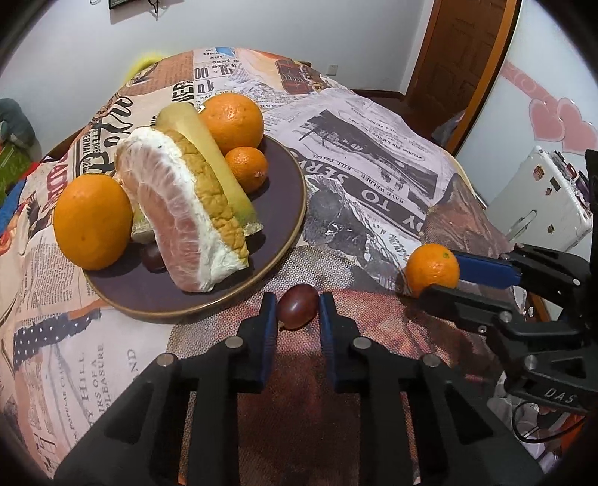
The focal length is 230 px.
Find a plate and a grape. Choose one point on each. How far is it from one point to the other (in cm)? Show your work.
Plate: at (288, 209), depth ≈ 15.6 cm
Grape: at (297, 305), depth ≈ 11.5 cm
Offset across the image ≈ 5.5 cm
Depth offset = 15.6 - 11.5 = 4.1 cm
Straight-line distance = √(offset across the image² + depth offset²) = √(5.5² + 4.1²) = 6.9 cm
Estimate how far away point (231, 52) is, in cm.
42.6
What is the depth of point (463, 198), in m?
0.22
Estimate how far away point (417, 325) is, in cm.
12.1
